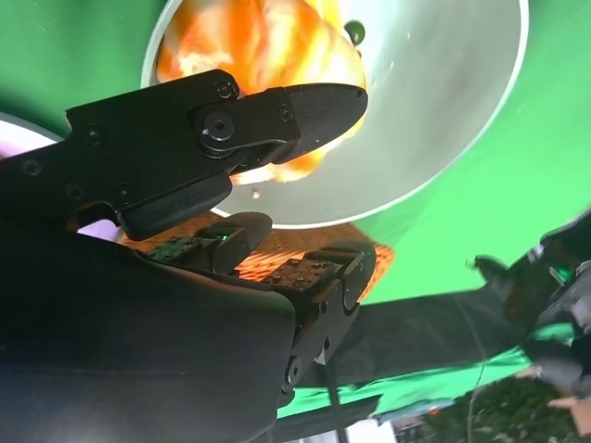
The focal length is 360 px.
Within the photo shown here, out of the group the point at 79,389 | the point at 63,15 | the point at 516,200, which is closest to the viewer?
the point at 79,389

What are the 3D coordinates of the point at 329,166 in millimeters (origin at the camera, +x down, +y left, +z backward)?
(-44, -27, -288)

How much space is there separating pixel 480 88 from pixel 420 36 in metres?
0.056

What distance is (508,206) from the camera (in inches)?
19.59

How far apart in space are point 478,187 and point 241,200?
1.078 ft

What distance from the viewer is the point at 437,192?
0.439 metres

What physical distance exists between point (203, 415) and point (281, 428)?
118.5 centimetres

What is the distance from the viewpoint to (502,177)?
1.438ft

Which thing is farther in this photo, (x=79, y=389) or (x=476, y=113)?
(x=476, y=113)

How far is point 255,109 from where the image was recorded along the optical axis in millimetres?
85

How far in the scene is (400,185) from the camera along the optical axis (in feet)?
0.879

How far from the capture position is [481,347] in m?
1.005

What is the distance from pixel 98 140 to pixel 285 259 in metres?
0.248

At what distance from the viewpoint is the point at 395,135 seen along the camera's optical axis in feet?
0.892

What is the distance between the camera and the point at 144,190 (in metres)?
0.072

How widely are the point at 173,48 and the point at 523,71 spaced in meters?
0.303

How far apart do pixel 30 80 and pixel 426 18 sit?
26.5 centimetres

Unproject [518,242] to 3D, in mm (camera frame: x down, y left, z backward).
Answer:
(35, -377, -603)

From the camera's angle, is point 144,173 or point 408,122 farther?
point 408,122

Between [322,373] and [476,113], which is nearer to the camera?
[476,113]

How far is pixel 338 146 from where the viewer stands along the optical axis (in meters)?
0.292

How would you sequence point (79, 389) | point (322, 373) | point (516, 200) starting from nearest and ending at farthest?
point (79, 389), point (516, 200), point (322, 373)

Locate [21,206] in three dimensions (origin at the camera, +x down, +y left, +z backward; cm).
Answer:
(-0.3, 4.7, -6.2)
